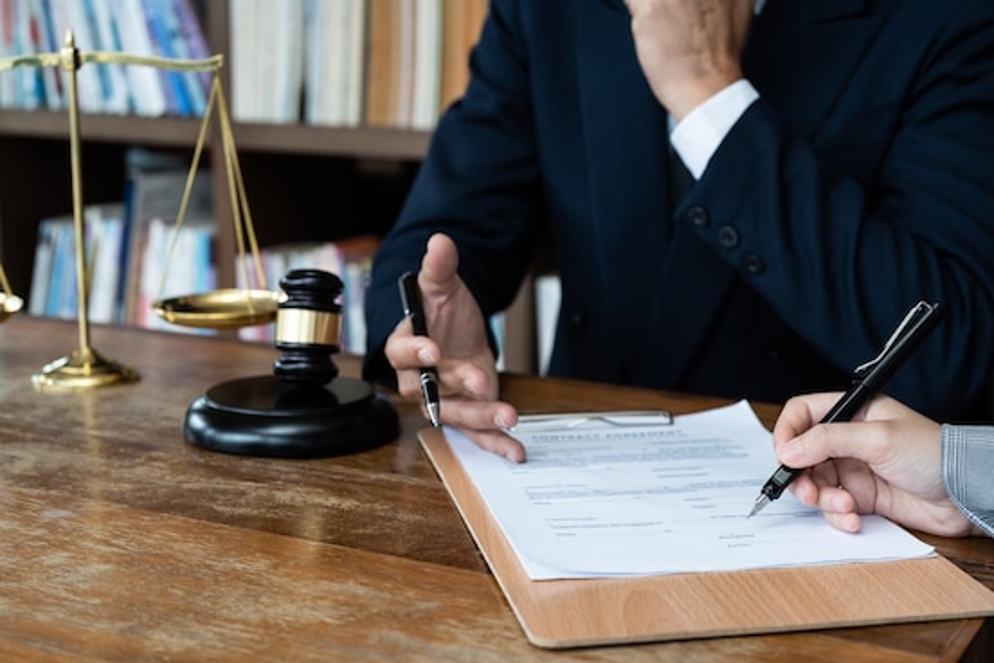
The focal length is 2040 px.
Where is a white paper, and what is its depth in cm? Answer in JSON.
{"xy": [661, 503], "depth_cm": 101.3}
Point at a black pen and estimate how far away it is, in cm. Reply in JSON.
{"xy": [865, 386], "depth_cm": 102.5}
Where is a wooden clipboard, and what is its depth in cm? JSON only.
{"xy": [706, 591], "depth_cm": 90.0}
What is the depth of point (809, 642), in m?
0.861
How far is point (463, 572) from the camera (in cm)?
92.9
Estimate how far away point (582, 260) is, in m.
1.498
